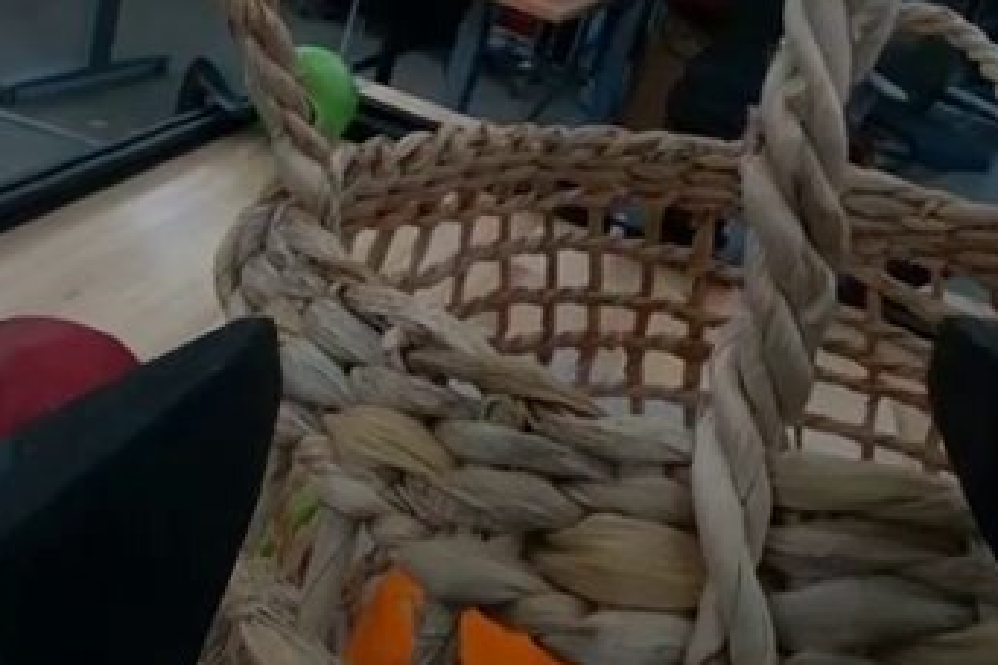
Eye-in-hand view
the basket near 602,433 ahead of fingertips along the approach axis: 1.3 cm
distance from camera to the red fruit near 33,360: 32.1 cm
sideways move to the basket near 602,433: left 0.1 cm
left or right from the fingertips to the red fruit near 33,360: left
